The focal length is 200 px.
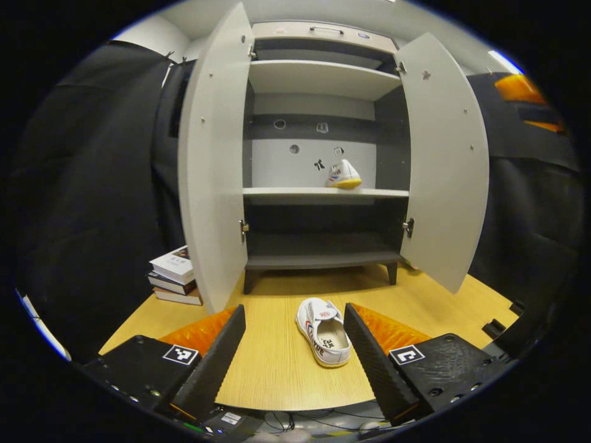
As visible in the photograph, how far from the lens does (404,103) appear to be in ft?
0.96

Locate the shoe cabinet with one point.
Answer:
(314, 49)

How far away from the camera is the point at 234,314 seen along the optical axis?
4.78 inches

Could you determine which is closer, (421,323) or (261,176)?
(421,323)

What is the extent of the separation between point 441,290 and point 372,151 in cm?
42.6

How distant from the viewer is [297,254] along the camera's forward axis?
392mm

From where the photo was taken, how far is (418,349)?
0.06 m

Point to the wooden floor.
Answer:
(278,368)

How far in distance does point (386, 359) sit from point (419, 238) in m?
0.32

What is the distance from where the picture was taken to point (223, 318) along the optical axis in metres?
0.11

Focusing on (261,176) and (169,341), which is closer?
(169,341)

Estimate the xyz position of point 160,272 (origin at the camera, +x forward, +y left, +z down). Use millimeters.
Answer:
(330, 283, 121)

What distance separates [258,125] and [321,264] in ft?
1.26

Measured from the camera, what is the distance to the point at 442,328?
0.715 feet

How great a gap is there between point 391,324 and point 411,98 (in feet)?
1.41

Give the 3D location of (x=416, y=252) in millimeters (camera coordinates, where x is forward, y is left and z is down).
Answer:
(320, -230, 67)

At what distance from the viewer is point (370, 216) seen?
20.72 inches

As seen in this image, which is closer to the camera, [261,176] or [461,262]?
[461,262]

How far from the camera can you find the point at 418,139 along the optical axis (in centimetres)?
28.6
